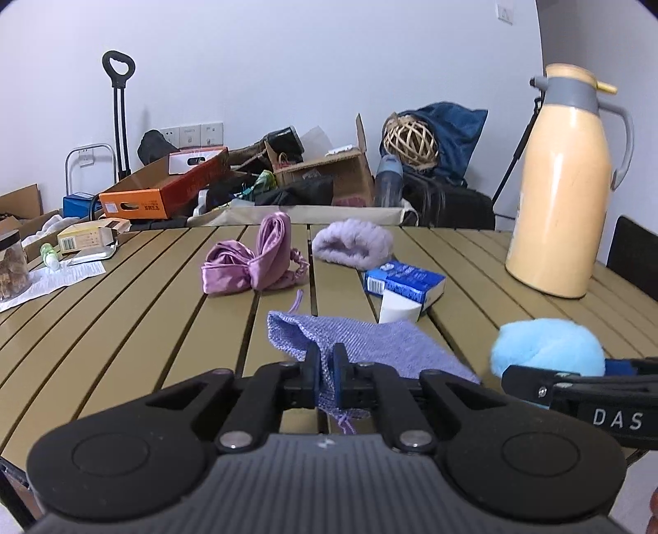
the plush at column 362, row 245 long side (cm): 9.9
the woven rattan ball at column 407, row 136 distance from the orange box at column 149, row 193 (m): 0.785
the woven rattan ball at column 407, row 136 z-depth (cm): 91.2
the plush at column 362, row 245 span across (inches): 2.3
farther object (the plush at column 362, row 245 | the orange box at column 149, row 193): orange box
